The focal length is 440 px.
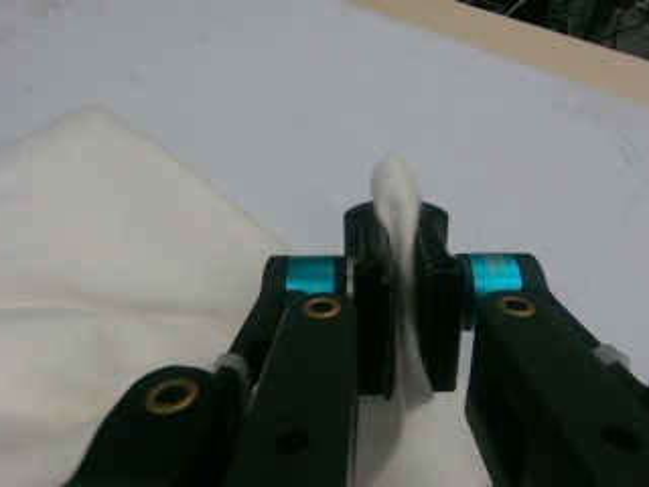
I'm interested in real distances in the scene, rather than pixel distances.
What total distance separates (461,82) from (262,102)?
0.363ft

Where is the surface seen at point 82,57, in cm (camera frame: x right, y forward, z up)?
(-16.1, 30.2, 12.4)

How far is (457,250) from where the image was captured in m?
0.174

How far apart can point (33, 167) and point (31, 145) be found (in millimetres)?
20

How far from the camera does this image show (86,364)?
0.519 feet

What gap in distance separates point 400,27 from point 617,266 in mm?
201

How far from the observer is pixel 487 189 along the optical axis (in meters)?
0.193

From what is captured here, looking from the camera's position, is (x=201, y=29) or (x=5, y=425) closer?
(x=5, y=425)

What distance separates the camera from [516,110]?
0.223 m

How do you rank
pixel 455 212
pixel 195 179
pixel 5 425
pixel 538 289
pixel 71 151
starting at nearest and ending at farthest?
pixel 538 289, pixel 5 425, pixel 455 212, pixel 195 179, pixel 71 151

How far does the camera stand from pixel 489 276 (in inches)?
3.31

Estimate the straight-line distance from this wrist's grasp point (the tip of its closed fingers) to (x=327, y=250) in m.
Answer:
0.070

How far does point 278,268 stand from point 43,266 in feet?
0.486

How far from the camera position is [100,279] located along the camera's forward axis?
0.185m

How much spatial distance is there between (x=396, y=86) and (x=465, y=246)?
0.112 m

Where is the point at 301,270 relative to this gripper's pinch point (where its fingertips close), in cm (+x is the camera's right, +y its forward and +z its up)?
(-2.0, -2.0, 0.1)

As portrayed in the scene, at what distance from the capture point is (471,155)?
0.675 feet

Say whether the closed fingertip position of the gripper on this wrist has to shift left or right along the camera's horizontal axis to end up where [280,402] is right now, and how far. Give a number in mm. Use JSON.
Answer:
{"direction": "left", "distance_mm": 20}

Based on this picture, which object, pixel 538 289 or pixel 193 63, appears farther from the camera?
pixel 193 63

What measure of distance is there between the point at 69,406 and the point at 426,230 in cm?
13.2

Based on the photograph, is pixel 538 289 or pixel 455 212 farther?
pixel 455 212

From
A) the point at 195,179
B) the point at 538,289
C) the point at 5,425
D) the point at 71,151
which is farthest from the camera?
the point at 71,151

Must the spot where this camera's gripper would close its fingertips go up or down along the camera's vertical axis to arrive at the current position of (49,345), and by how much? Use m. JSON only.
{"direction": "down", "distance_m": 0.031}

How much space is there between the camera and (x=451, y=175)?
19.9 cm

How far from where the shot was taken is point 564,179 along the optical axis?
7.61 inches

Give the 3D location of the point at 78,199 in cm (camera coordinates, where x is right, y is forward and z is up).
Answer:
(-11.8, 21.8, 2.1)

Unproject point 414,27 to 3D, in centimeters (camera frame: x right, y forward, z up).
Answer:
(5.9, 28.1, 14.0)
